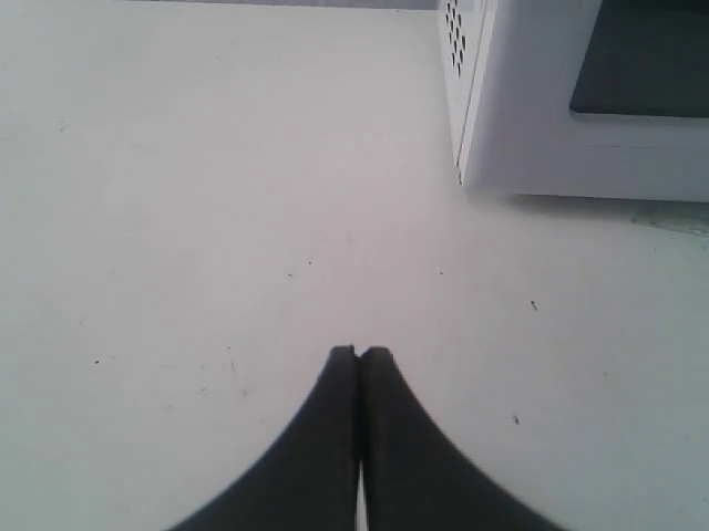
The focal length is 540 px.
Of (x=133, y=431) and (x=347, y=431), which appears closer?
(x=347, y=431)

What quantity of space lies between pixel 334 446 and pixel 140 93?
0.467 metres

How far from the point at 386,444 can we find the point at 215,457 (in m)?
0.175

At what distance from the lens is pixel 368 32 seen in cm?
59.5

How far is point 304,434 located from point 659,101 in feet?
0.947

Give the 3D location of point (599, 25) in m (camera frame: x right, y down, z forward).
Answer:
(0.119, -0.104, 0.266)

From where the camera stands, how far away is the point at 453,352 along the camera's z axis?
0.276m

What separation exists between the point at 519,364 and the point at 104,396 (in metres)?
0.197

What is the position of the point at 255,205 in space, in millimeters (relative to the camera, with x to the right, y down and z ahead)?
(-65, -24, 365)

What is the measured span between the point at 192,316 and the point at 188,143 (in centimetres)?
18.0

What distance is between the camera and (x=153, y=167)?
39.6 centimetres

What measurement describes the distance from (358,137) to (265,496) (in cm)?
38.1

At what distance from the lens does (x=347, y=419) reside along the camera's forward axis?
8.6 cm

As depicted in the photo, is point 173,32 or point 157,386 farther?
point 173,32

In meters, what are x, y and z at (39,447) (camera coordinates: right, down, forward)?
(-0.132, 0.087, 0.231)

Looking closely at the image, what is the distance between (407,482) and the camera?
0.069 m

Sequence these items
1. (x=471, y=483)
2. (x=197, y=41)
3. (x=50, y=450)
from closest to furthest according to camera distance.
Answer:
(x=471, y=483) → (x=50, y=450) → (x=197, y=41)

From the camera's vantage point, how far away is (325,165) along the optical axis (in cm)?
40.1

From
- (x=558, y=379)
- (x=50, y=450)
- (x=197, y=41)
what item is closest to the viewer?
(x=50, y=450)

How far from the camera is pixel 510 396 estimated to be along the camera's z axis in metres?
0.257

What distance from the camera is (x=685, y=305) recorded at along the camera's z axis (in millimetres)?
303

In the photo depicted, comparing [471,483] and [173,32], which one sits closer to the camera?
[471,483]

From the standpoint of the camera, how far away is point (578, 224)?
354 mm
